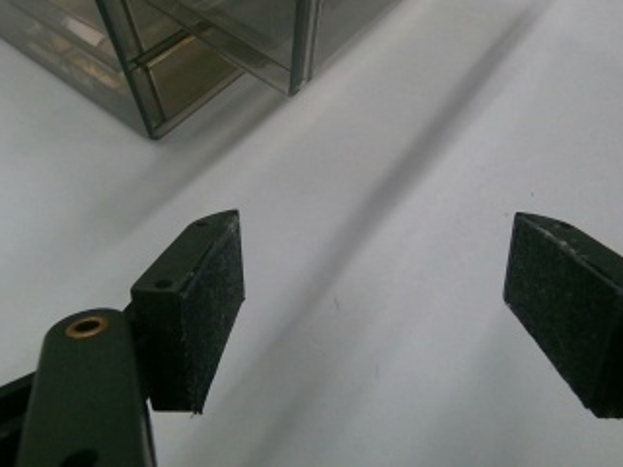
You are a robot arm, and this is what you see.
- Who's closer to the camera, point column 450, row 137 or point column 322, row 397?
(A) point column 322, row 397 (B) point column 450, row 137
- (A)
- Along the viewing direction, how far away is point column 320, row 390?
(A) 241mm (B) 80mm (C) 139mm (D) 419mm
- (C)
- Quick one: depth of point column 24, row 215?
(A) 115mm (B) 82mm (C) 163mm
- (C)
